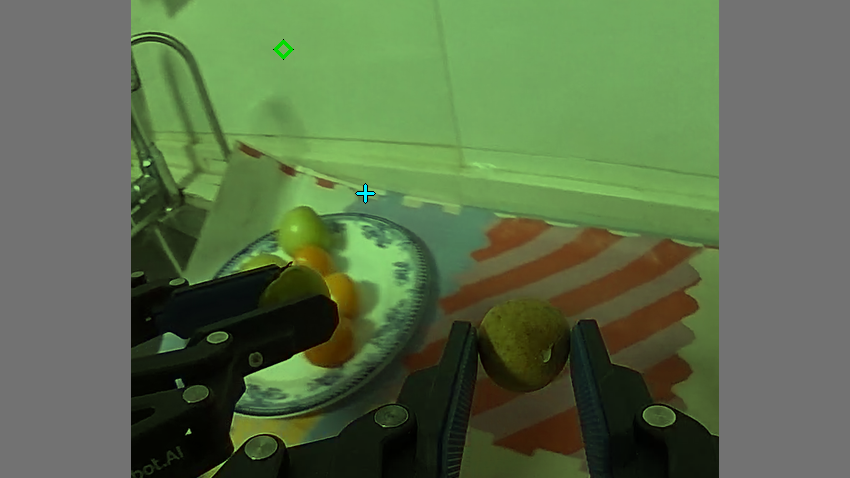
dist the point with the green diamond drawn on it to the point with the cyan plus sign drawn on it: 0.18 m
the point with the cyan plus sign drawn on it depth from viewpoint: 0.44 m
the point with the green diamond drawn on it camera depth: 0.42 m
